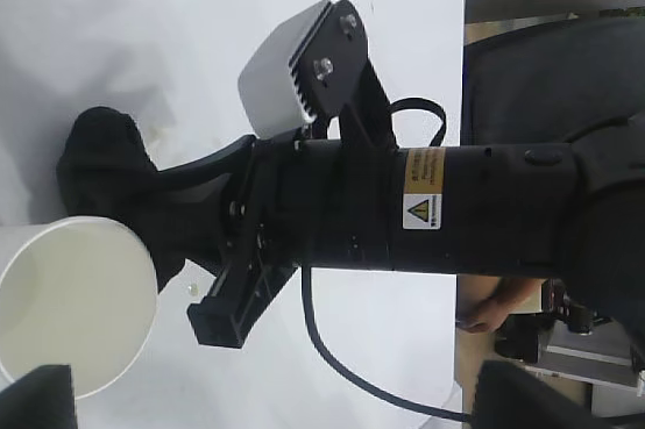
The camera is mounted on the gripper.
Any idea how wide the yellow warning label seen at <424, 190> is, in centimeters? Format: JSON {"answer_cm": 1.4}
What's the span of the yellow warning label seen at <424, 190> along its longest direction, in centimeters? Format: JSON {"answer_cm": 3.2}
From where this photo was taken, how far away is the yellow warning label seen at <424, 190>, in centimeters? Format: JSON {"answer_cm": 21.8}
